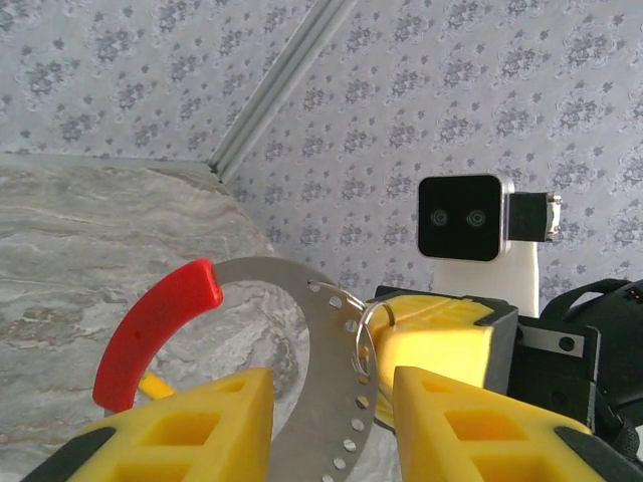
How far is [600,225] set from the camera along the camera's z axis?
57.3 cm

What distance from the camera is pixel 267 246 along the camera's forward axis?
28.14 inches

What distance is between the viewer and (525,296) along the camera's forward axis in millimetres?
188

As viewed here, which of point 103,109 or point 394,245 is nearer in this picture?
point 103,109

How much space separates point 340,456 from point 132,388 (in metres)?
0.071

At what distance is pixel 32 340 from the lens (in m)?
0.351

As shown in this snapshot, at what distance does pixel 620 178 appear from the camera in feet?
1.818

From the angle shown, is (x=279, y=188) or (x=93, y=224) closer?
(x=93, y=224)

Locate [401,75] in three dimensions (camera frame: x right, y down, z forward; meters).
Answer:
(0.127, -0.282, 0.668)

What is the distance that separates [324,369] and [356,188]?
0.629 m

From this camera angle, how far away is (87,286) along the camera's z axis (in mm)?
424

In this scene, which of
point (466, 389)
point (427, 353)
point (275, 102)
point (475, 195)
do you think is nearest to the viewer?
point (466, 389)

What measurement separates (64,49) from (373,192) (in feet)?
1.606

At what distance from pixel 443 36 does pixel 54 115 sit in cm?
58.0

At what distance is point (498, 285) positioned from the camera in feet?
0.633

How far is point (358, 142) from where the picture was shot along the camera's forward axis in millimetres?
717

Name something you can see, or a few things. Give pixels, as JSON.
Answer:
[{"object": "keyring", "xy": [393, 314]}]

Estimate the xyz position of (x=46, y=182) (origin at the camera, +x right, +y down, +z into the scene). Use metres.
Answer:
(-0.347, -0.074, 0.484)
